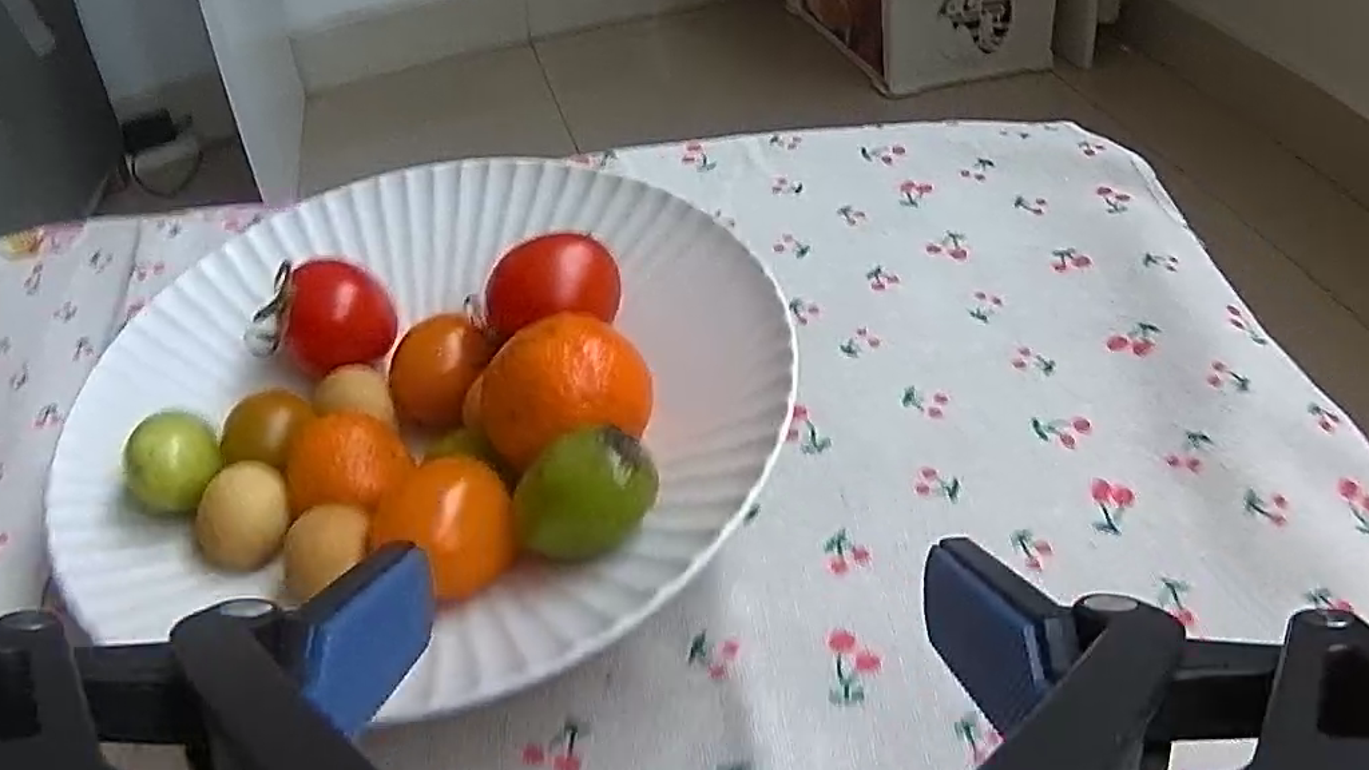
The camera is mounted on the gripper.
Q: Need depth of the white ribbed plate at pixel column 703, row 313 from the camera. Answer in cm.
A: about 28.0 cm
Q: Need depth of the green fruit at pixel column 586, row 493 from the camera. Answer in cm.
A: about 21.3 cm
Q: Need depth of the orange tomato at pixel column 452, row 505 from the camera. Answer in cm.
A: about 21.7 cm
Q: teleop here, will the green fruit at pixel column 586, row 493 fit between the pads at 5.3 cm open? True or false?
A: true
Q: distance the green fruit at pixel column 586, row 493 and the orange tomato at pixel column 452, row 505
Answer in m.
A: about 0.031 m
